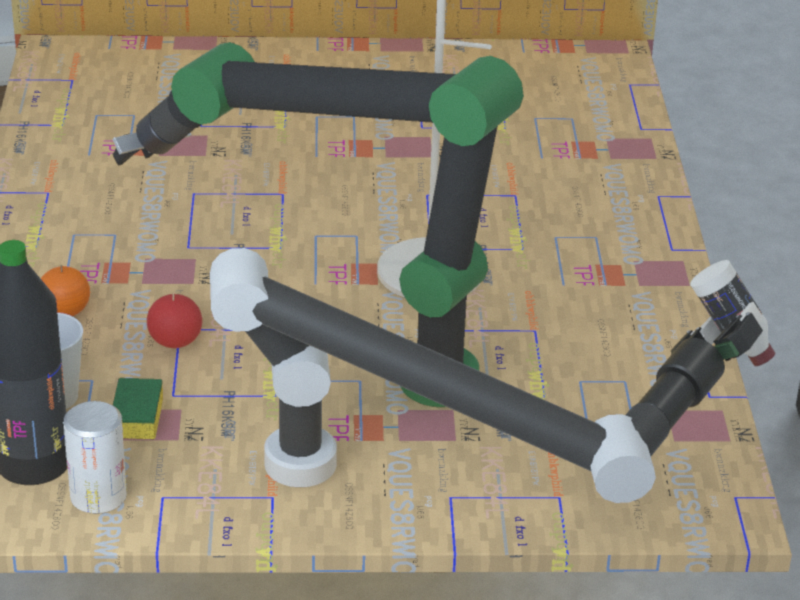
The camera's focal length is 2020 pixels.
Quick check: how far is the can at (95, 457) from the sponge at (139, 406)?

roughly 0.18 m

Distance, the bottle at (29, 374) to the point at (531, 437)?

roughly 0.58 m

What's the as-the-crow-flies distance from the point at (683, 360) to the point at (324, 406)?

roughly 0.50 m

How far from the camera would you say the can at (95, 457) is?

roughly 2.32 m

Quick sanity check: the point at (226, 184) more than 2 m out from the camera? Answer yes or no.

yes

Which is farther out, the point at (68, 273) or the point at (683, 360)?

the point at (68, 273)

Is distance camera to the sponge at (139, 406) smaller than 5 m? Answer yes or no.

yes

